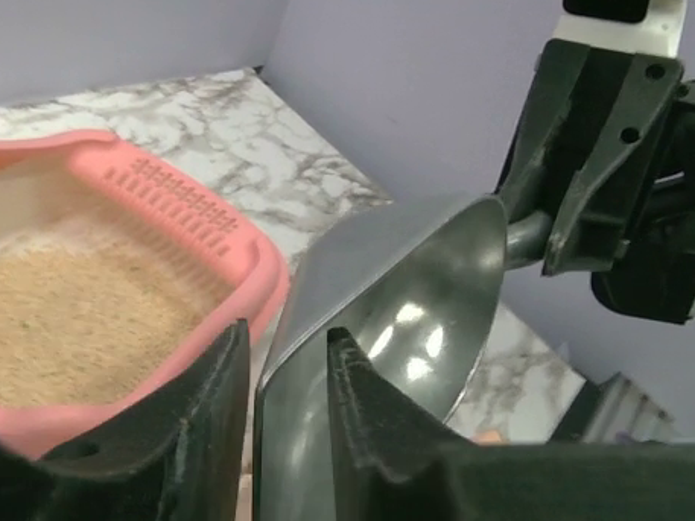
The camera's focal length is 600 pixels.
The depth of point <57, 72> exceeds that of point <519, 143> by 432 millimeters.
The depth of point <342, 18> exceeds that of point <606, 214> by 631 millimeters.
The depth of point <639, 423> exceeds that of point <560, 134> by 521 millimeters.
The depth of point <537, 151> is 278 millimeters.
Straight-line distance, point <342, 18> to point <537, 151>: 721 millimeters.
